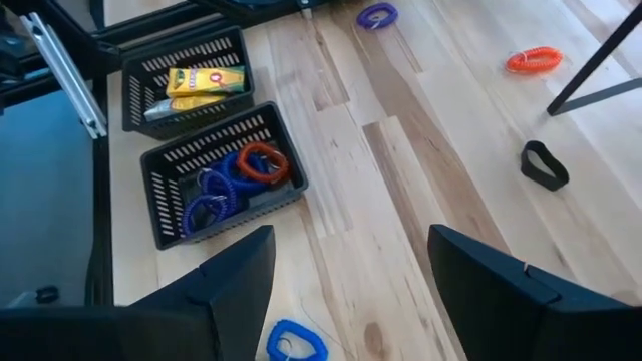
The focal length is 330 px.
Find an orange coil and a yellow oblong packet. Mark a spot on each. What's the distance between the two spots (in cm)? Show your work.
Orange coil: pixel (540, 59), depth ≈ 39.3 cm
Yellow oblong packet: pixel (213, 80), depth ≈ 40.5 cm
Gap in the image plane ≈ 40.4 cm
Depth gap = 40.5 - 39.3 = 1.2 cm
Total distance = √(gap in the image plane² + depth gap²) = √(40.4² + 1.2²) = 40.4 cm
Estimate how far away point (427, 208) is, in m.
0.343
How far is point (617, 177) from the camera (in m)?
0.331
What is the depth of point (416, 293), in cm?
31.2
